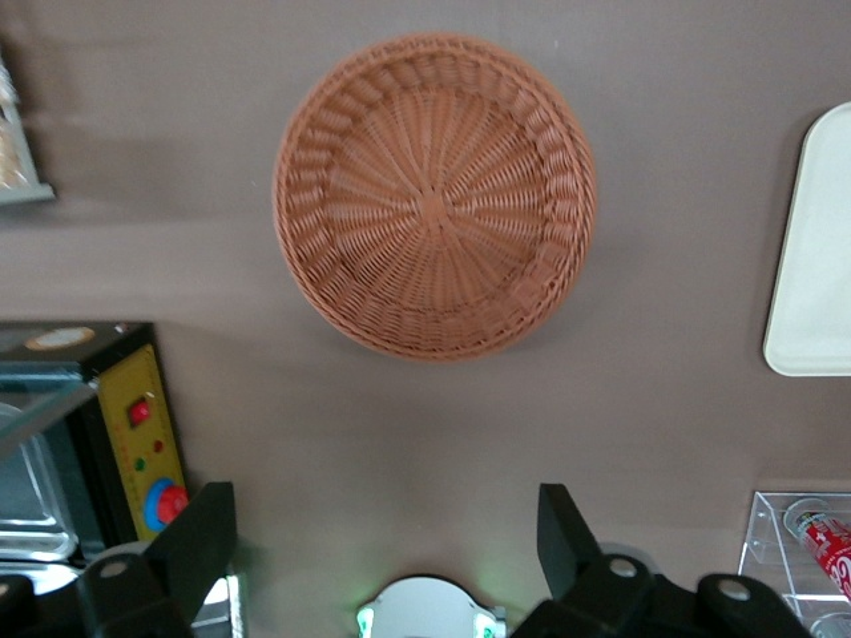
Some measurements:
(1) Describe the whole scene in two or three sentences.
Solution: A round reddish-brown wicker basket sits on a plain greyish-brown surface, with part of a white tray to its right. A black and yellow device with red, green and blue details is at the lower left, and a red can with white lettering lies in a clear container at the lower right. Black gripper parts show along the bottom edge, with a white rounded object between them.
(2) At what distance from the camera does the basket near (435, 196) appear?
Solution: About 51.1 cm.
(3) To center the basket near (435, 196) on the gripper's axis, what sideways and vertical motion is required?
Solution: Right: 2.0 cm, up: 12.1 cm.
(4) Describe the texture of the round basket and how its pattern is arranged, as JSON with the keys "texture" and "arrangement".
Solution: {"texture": "woven", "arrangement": "radiating from the centre"}
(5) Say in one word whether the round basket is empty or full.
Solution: Empty
